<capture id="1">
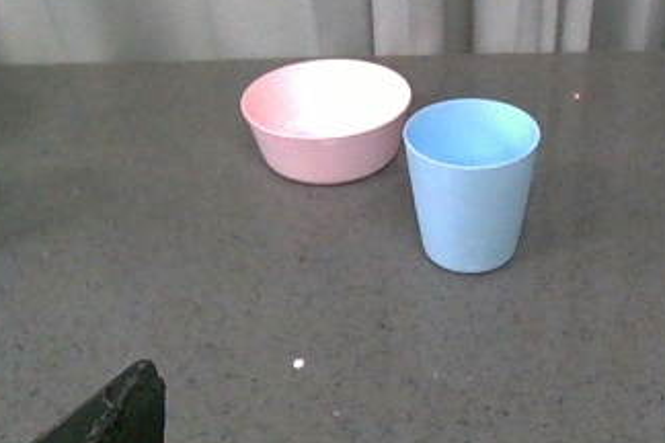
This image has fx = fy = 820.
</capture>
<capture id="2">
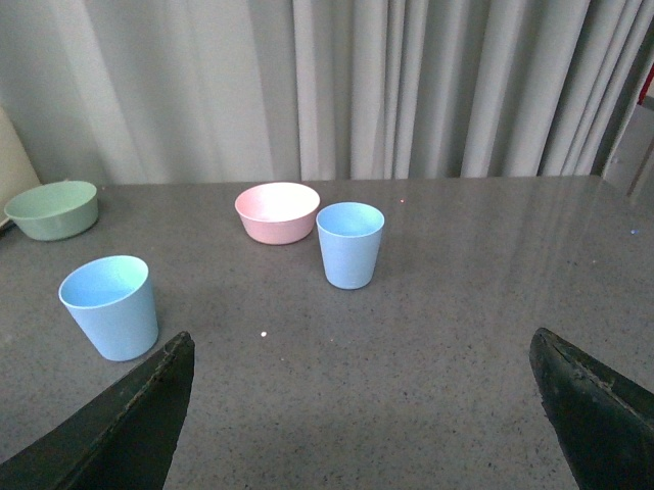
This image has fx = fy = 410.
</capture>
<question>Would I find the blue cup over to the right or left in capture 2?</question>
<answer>left</answer>
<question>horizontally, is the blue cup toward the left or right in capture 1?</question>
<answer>right</answer>
